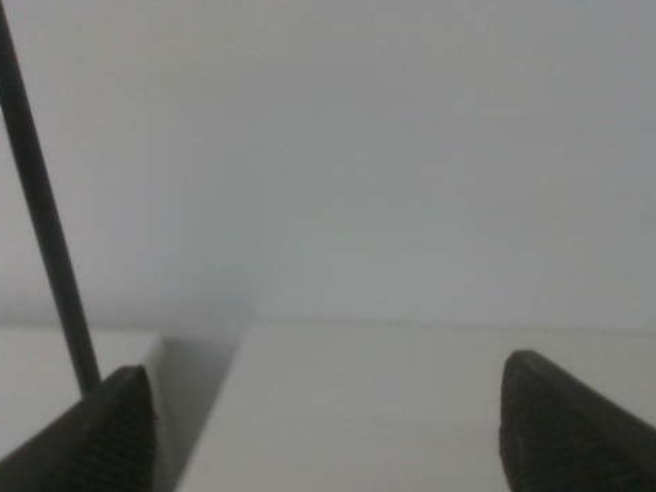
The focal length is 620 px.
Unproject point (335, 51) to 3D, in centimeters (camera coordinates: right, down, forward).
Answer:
(0.7, -18.4, 58.7)

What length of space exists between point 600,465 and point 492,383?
56.6cm

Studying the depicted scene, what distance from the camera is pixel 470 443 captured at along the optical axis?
1.825 ft

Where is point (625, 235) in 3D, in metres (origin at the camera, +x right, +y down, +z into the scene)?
(0.302, -0.010, 0.642)

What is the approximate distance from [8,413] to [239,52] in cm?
42.7

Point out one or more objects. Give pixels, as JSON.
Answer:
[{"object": "thin dark cable", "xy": [30, 205]}]

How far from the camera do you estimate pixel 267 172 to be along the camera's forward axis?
657 mm

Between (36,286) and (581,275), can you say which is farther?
(36,286)

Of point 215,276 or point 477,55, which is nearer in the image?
point 477,55

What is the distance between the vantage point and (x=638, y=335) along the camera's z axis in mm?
674

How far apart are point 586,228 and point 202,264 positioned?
42.2 centimetres

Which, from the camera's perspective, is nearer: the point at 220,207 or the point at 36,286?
the point at 220,207

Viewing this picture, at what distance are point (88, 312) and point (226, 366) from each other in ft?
0.62

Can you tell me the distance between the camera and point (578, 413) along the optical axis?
92 millimetres

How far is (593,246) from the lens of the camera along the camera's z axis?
65.2 cm

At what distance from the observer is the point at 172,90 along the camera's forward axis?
2.049ft

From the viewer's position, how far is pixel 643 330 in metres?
0.69

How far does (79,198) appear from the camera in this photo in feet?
2.30
